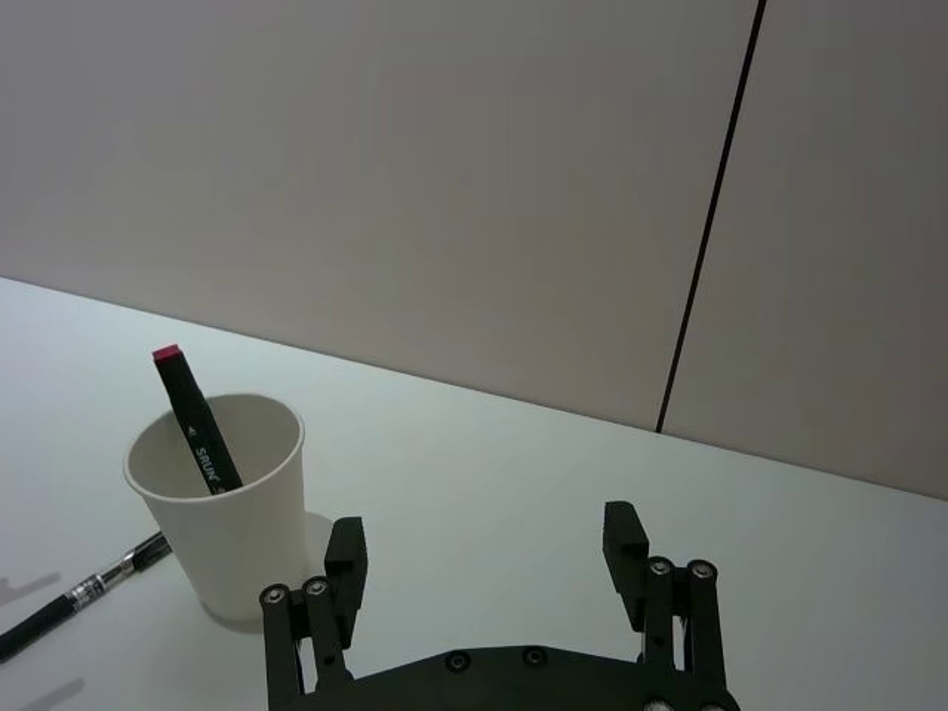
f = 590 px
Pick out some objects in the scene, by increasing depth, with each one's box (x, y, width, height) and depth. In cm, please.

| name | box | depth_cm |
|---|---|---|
| white paper cup | [124, 394, 184, 228] | 29.3 |
| black marker | [153, 345, 90, 150] | 31.9 |
| black pen | [0, 533, 170, 129] | 36.7 |

